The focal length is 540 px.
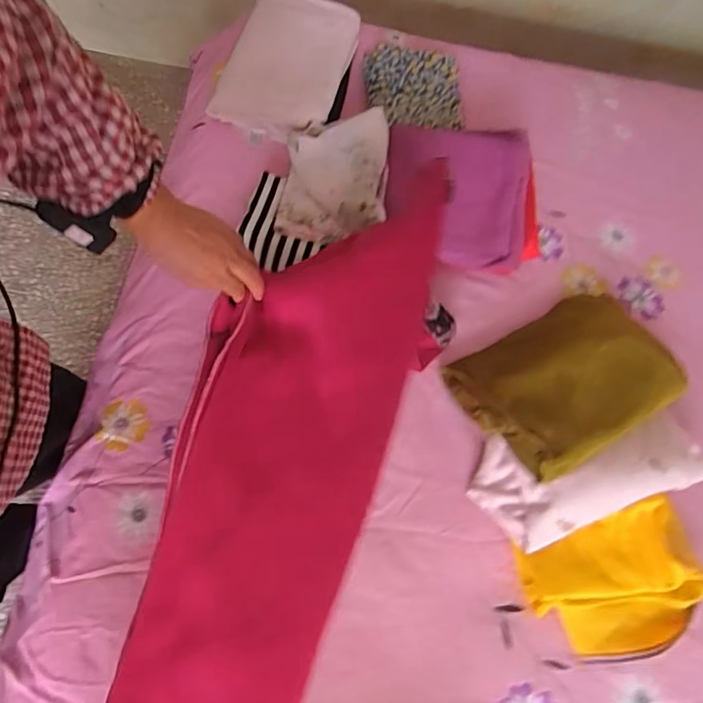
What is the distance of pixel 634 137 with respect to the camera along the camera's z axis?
0.914 m

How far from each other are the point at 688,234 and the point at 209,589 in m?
0.840

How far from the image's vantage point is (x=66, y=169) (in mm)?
365

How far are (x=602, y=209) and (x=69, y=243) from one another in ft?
3.764

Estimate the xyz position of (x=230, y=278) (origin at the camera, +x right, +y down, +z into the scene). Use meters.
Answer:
(-0.129, -0.078, 0.547)

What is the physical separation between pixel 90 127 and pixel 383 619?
0.607m

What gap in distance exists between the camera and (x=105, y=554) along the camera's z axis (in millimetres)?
640

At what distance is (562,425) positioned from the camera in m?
0.692

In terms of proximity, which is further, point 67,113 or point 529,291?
point 529,291

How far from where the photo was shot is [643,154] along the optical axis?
0.907 meters

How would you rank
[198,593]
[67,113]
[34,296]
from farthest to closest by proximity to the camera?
[34,296] → [198,593] → [67,113]

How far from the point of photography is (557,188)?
874mm

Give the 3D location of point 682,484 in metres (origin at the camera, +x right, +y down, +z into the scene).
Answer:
(0.386, 0.149, 0.717)

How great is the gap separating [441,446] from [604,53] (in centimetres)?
106.4

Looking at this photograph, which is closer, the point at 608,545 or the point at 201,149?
the point at 608,545

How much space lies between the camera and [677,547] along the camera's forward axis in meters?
0.705

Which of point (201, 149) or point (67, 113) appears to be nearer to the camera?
point (67, 113)

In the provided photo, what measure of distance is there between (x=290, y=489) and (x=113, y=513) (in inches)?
10.08

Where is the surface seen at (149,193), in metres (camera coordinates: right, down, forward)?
(-0.184, -0.144, 0.452)

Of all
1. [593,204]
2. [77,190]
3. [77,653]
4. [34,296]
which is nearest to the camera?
[77,190]

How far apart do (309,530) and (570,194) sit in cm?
66.8

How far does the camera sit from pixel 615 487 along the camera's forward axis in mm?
698

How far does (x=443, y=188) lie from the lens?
62.6cm
